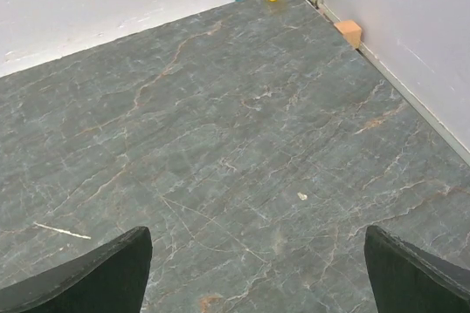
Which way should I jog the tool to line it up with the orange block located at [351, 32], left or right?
Right
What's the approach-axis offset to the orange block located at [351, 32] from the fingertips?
Roughly 407 mm
